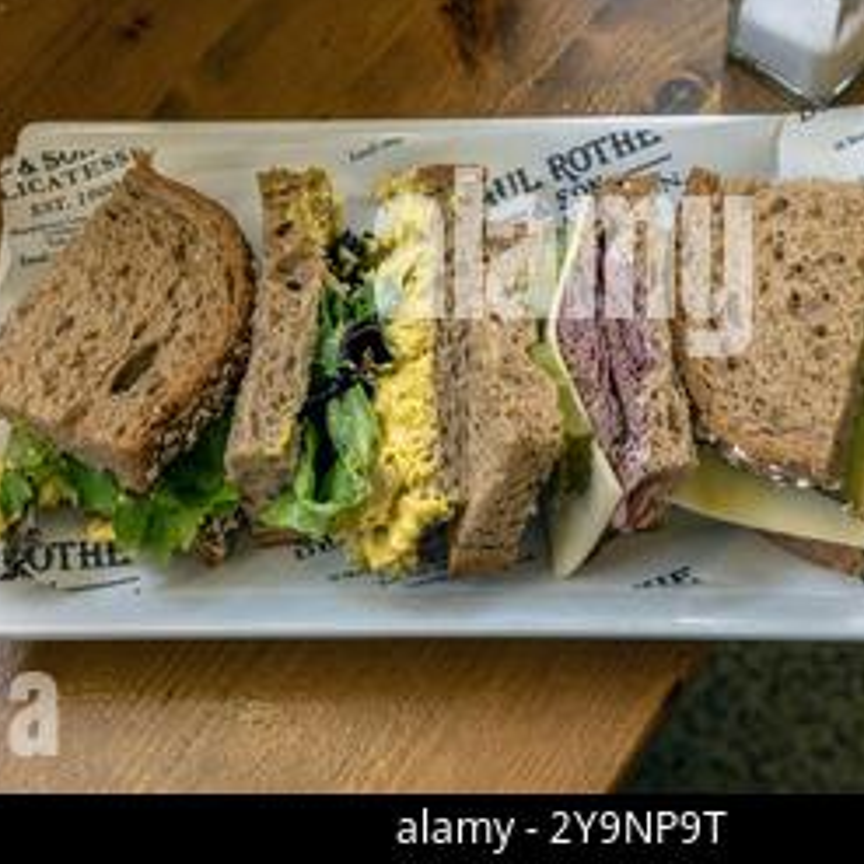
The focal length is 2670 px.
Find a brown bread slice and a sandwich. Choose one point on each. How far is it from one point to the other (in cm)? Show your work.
Brown bread slice: at (641, 365), depth ≈ 79.2 cm
Sandwich: at (390, 383), depth ≈ 79.4 cm
Offset across the image ≈ 7.5 cm
Depth offset = 79.4 − 79.2 = 0.2 cm
Total distance = √(offset across the image² + depth offset²) = √(7.5² + 0.2²) = 7.5 cm
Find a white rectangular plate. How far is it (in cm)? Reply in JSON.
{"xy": [526, 596], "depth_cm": 79.1}
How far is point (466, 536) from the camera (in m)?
0.776
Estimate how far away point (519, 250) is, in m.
0.814
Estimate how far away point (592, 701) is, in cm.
78.9
